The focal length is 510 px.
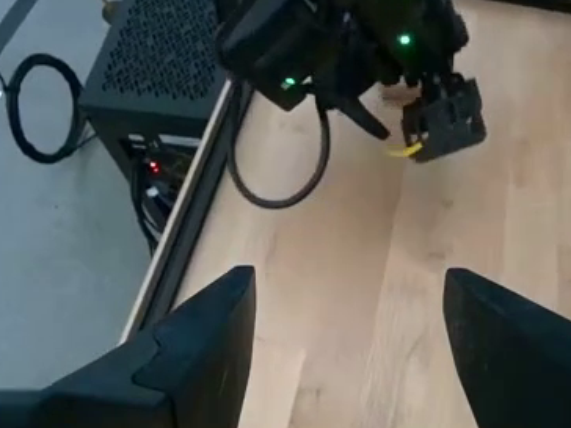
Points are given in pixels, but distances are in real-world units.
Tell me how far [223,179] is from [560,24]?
40.2 cm

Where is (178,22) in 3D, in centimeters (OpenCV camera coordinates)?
(-19.7, -35.2, 93.7)

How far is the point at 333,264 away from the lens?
1.397 feet

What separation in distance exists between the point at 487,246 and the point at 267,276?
18.9 cm

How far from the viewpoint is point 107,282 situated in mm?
1332

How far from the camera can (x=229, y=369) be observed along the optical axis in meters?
0.081

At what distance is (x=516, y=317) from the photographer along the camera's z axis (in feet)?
0.258

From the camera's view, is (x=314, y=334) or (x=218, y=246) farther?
(x=218, y=246)

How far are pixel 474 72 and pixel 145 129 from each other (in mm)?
591

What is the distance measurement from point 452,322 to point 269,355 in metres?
0.310

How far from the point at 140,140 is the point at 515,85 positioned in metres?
0.670

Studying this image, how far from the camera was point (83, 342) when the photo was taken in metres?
1.266

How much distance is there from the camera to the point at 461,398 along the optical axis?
1.230ft

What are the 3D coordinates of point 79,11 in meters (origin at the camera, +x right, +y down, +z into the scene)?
(-0.713, -0.702, 1.775)

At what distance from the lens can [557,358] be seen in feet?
0.215

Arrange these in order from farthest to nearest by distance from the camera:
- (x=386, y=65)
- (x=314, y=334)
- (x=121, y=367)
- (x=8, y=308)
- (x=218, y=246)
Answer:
(x=8, y=308), (x=218, y=246), (x=314, y=334), (x=386, y=65), (x=121, y=367)

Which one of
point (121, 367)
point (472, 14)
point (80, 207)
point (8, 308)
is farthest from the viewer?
point (80, 207)

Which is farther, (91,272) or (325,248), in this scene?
(91,272)

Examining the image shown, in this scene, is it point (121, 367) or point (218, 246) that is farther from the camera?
point (218, 246)

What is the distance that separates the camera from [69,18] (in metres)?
1.765

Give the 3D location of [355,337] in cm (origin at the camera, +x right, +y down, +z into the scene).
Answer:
(5.5, 9.7, 39.8)

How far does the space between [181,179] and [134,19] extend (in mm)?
309

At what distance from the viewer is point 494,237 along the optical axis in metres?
0.430
